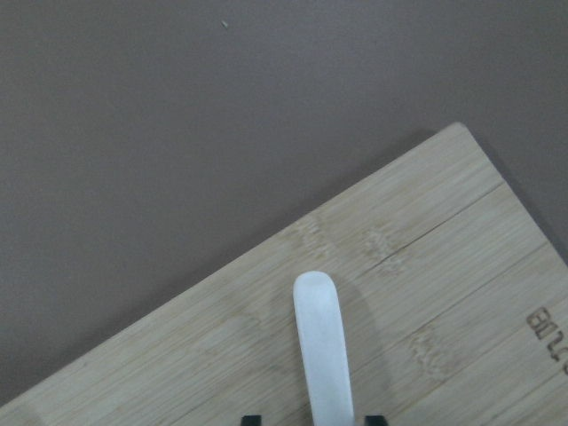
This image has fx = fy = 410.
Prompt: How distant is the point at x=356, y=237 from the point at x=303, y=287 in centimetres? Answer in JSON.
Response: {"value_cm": 3.1}

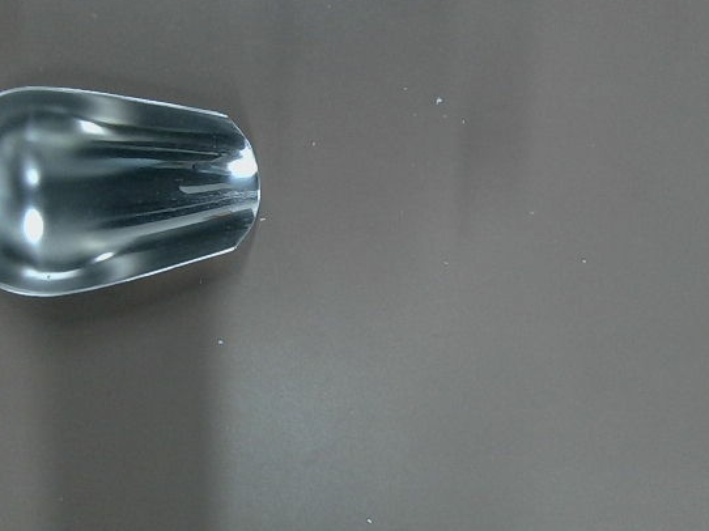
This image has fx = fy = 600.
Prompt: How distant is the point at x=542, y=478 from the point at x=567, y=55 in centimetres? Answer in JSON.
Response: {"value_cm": 23.8}

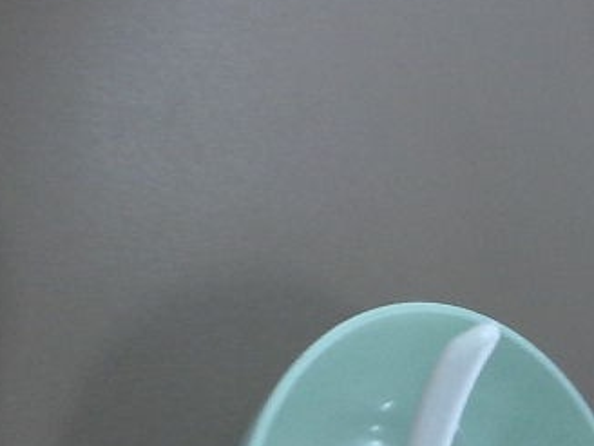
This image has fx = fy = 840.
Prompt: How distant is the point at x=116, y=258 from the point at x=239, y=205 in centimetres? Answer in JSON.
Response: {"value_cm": 5.0}

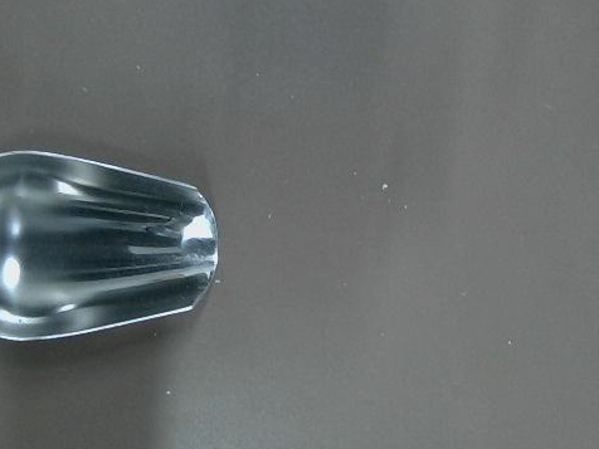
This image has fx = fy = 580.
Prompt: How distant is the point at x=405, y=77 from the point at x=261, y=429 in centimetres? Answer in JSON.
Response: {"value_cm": 22.8}

